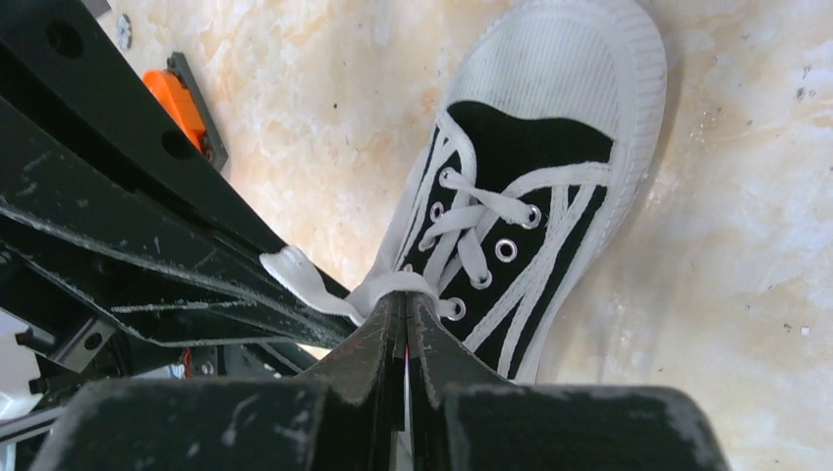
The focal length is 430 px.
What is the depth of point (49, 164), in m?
0.096
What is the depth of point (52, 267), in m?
0.116
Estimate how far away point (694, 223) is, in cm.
16.6
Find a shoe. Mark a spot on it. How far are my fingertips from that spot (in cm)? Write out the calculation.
Where the fingertips would meet: pixel (405, 297), depth ≈ 14.9 cm
Shoe: pixel (533, 162), depth ≈ 15.7 cm
Forward = object depth - fingertip depth = 15.7 - 14.9 = 0.8 cm
Right of the fingertips ≈ 4.7 cm
Down from the fingertips ≈ -4.9 cm
Total distance = √(forward² + right² + down²) = √(0.8² + 4.7² + (-4.9)²) = 6.8 cm
